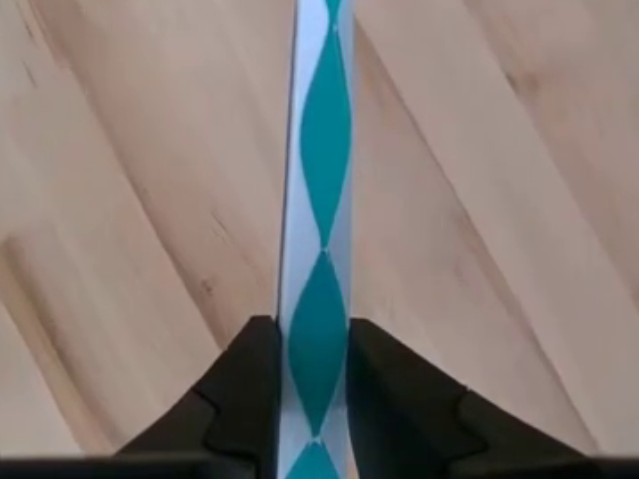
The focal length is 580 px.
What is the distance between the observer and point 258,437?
0.208 ft

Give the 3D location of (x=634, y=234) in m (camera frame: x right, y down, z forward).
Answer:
(0.145, -0.002, 0.281)

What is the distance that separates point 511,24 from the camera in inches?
11.15

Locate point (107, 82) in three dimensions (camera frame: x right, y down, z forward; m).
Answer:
(-0.109, -0.081, 0.288)

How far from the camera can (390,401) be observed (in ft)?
0.248

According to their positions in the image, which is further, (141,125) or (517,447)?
(141,125)

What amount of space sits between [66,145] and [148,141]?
0.044m

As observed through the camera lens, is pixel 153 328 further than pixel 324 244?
Yes

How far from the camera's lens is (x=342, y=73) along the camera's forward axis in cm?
9.4

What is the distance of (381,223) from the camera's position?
28.4cm

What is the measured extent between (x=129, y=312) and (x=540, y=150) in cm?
21.6

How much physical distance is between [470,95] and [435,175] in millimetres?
41

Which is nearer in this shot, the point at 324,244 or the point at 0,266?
the point at 324,244

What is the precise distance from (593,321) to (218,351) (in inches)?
7.08

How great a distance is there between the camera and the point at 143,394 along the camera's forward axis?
0.288 m

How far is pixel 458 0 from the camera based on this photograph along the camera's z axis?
284 mm

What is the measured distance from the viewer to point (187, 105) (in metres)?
0.287

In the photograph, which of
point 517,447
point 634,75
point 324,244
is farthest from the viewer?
point 634,75

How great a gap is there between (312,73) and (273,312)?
8.05 inches

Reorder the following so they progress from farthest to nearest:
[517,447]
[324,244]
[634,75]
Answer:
[634,75]
[324,244]
[517,447]

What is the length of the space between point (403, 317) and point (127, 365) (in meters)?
0.142

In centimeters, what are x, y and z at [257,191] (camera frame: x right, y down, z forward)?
(-3.2, -2.4, 28.6)

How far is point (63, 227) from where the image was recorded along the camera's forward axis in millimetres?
289
